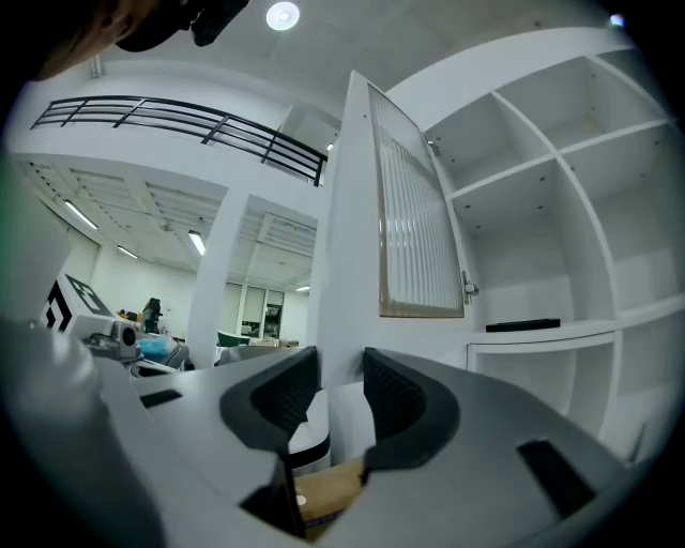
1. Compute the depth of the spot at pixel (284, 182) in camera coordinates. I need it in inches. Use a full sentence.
The camera sees the spot at pixel (284, 182) at a depth of 61.9 in.
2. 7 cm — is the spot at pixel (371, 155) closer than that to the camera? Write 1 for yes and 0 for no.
0
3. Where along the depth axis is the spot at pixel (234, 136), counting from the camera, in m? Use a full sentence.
From the lens, the spot at pixel (234, 136) is about 1.496 m away.
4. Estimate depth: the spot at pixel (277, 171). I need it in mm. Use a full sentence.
Relative to the camera, the spot at pixel (277, 171) sits at a depth of 1541 mm.
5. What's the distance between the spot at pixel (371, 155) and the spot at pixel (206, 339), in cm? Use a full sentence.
Measured in 3D, the distance from the spot at pixel (371, 155) to the spot at pixel (206, 339) is 150.8 cm.
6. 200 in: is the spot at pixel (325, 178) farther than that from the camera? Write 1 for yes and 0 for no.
0
